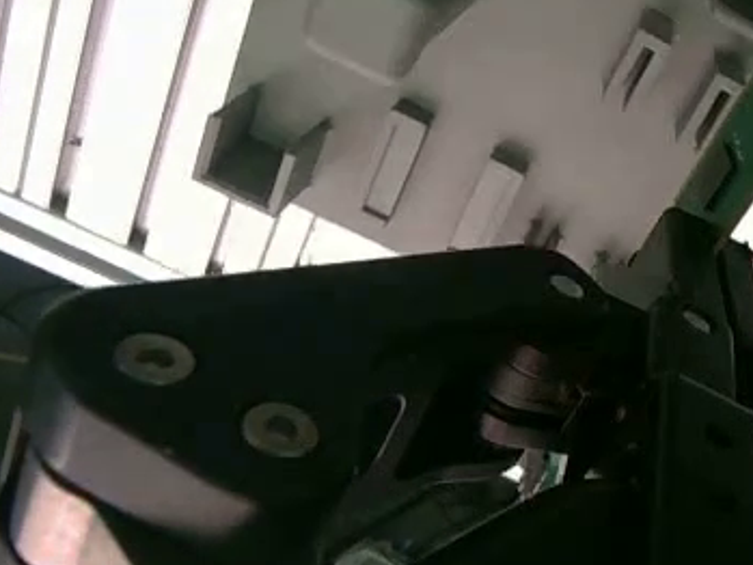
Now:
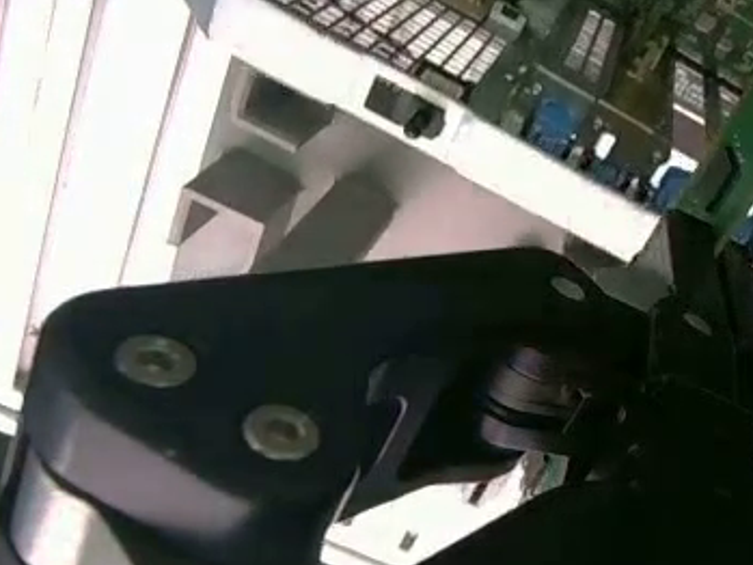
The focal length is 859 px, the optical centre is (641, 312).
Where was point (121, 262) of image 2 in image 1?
[181, 42]
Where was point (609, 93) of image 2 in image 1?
out of view
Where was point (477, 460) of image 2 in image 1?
on the gripper
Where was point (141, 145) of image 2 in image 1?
out of view
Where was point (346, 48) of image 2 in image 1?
out of view
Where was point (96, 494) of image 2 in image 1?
on the gripper
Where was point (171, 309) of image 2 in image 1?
on the gripper
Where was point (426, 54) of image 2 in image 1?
out of view
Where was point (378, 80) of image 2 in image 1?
out of view
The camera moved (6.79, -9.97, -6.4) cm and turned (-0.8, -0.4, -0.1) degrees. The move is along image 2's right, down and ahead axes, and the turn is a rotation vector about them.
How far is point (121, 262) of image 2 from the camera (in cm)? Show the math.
In image 1: (181, 42)
Lens distortion: small
Without the rotation = (181, 42) rotated by (0.8, 0.4, 0.1) degrees = (187, 29)
Disparity in y = 29 − 262 = -233 px
Pixels from centre = 29 − 312 = -283 px
Depth = (focal length × move down − pixels from centre × move ahead) ÷ disparity = (859 × (-9.97) − (-283) × (-6.4)) ÷ (-233) = (-8564.23 − 1811.2) ÷ (-233) = -10375.43 ÷ (-233) = 44.5 cm
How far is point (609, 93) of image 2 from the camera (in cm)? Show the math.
In image 1: out of view, so can't triangulate
Estimated depth ≈ 26.3 cm
